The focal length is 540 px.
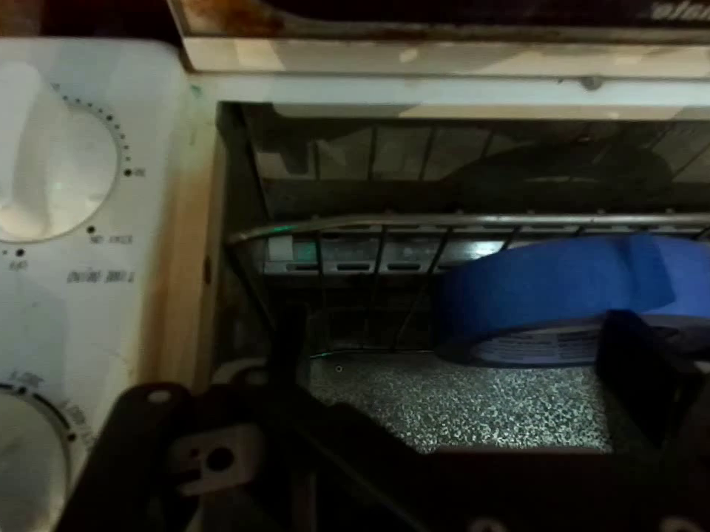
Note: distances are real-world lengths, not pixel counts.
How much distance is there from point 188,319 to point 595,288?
11.3 cm

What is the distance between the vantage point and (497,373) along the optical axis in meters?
0.368

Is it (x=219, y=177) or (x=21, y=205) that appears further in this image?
(x=219, y=177)

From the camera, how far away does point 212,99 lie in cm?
15.7

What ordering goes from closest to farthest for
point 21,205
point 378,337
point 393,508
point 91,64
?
1. point 393,508
2. point 21,205
3. point 91,64
4. point 378,337

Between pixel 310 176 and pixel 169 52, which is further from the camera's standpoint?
pixel 310 176

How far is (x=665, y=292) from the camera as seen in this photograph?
0.156m

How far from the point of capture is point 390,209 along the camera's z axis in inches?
9.86

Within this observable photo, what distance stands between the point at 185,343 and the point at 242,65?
0.260 feet

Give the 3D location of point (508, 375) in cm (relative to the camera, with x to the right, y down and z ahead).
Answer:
(10.4, 7.4, 36.8)

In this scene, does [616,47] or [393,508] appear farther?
[616,47]

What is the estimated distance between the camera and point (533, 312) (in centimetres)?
16.0

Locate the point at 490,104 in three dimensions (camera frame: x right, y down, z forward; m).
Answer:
(0.040, -0.048, 0.160)

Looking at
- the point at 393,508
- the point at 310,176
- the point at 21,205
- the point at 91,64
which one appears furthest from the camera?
the point at 310,176

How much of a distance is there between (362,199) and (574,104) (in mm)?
104

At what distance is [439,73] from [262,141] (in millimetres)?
75

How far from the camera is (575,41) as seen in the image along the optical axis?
0.148 meters

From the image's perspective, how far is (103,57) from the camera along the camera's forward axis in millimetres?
150

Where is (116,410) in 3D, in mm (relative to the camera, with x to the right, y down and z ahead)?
(-45, 28, 103)

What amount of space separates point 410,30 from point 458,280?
78 mm

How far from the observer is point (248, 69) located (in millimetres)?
154

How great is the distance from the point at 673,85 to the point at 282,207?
6.20 inches

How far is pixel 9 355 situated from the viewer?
12.1cm
